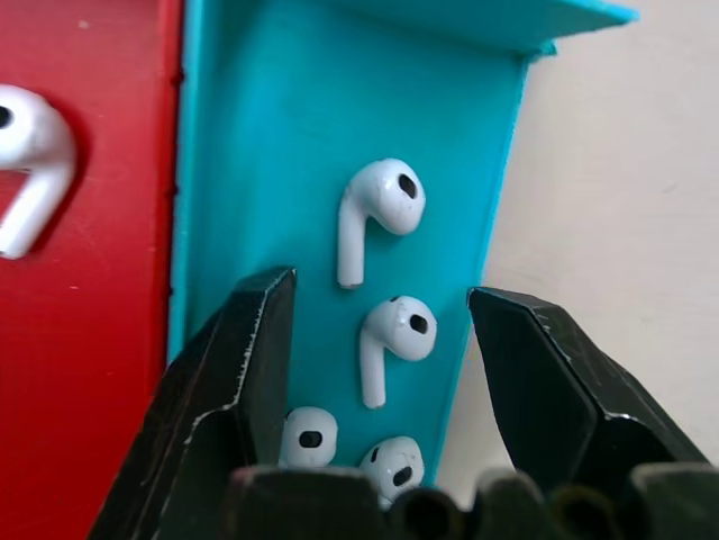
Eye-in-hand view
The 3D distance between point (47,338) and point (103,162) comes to four centimetres.
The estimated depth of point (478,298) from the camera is ten centimetres.
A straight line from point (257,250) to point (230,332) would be three centimetres long.
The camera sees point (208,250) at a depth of nine centimetres.
